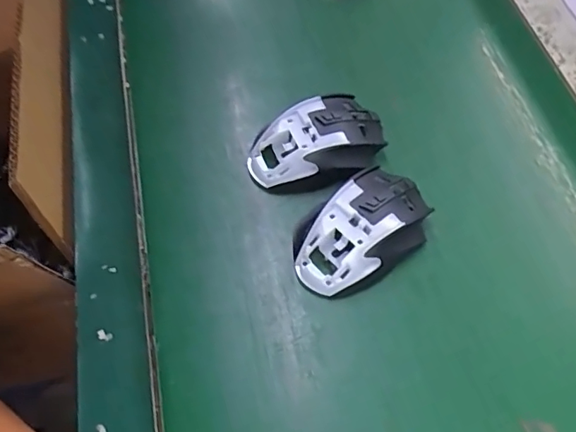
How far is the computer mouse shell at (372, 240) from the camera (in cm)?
38.8
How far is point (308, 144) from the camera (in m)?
0.407
